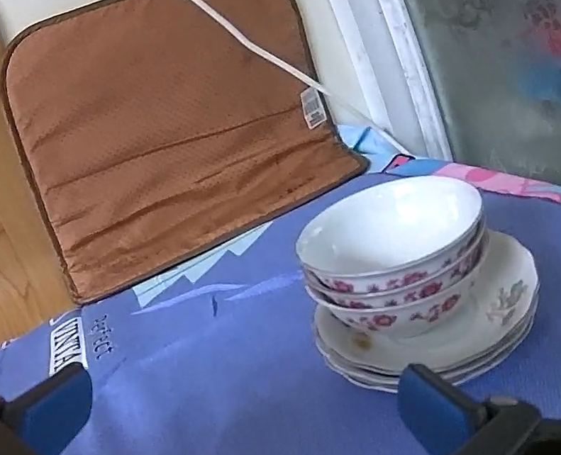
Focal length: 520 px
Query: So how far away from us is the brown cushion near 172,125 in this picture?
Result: 60.6 centimetres.
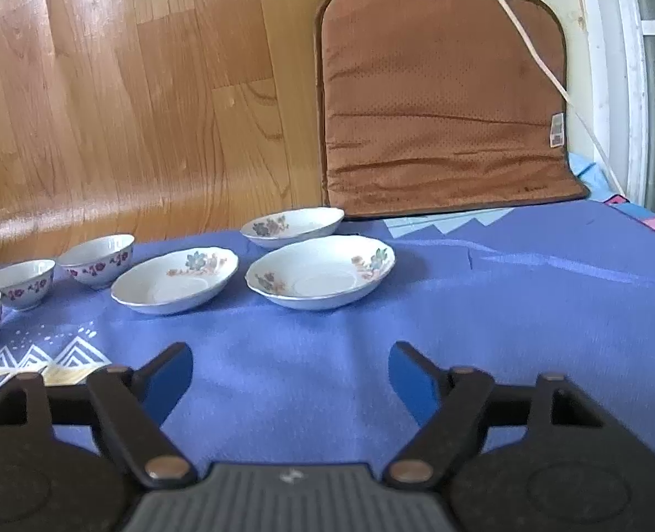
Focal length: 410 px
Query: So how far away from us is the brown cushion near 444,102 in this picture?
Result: 51.4 centimetres.
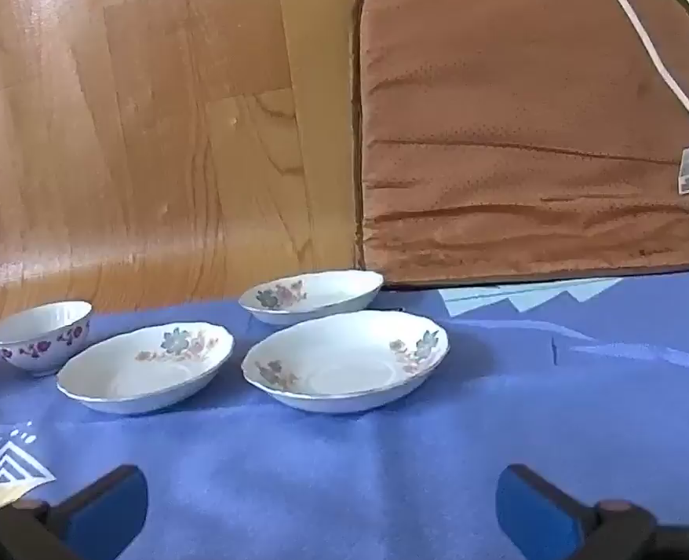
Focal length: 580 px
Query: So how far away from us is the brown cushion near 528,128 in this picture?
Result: 54.0 centimetres.
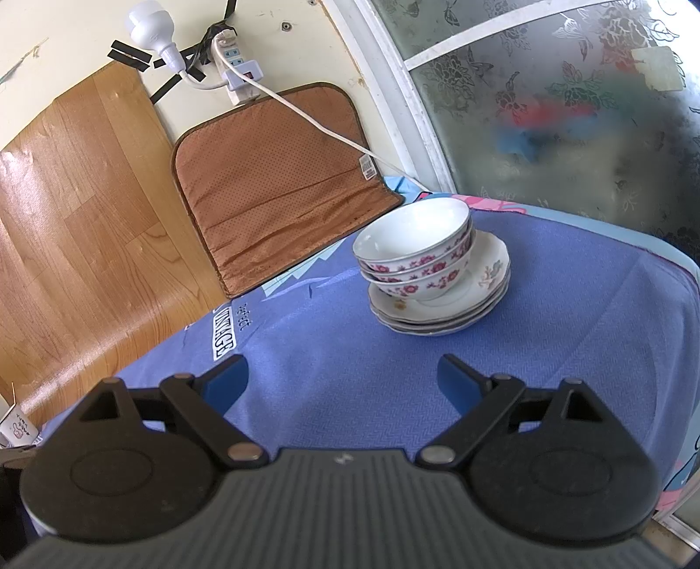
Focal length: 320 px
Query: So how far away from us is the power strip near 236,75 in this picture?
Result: 46.3 centimetres.
